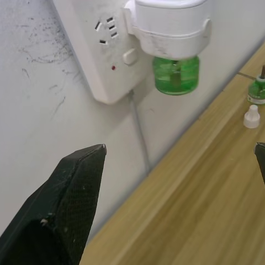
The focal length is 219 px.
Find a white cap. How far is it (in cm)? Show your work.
Position in the image: (252, 117)
Edge pixels: (251, 105), (251, 128)
Span in the image = 128 - 105 = 23 px
True span ≈ 4.2 cm
Depth = focal length · true span / span in the image = 219 · 4.2 / 23 = 40.0 cm
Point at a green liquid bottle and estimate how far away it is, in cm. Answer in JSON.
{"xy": [175, 74], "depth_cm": 18.6}
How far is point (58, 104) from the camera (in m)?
0.20
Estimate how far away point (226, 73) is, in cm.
49.0
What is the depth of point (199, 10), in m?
0.15
